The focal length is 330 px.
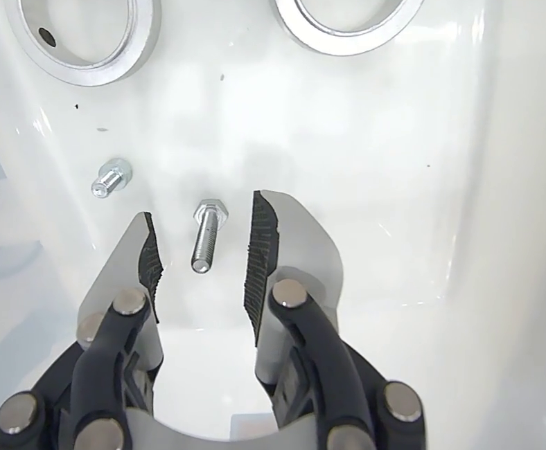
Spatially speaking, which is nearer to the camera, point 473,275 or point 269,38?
point 269,38

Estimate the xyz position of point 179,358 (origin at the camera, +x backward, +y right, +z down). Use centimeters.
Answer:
(-20.0, -5.9, 8.3)

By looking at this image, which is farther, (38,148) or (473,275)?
(473,275)

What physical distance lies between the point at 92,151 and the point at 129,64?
0.045m

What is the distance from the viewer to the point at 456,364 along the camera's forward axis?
0.214m

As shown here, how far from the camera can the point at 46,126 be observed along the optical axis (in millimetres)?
126

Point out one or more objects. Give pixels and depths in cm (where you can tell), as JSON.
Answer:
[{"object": "white tray", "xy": [495, 75], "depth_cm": 13.1}, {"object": "bolt", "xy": [203, 238]}]

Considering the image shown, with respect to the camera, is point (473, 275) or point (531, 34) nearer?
point (531, 34)

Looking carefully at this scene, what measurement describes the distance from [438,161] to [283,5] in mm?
89

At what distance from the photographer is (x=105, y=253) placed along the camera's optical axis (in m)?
0.158

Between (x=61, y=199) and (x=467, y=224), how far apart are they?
0.190 metres

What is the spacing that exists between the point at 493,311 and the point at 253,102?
0.174 metres

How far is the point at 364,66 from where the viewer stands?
12.6cm

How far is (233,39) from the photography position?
0.384 ft

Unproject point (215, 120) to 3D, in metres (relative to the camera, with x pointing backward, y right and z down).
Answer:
(-0.131, -0.024, -0.041)

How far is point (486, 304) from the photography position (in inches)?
7.53

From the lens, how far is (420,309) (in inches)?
7.52

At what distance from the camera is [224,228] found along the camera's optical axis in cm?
15.6
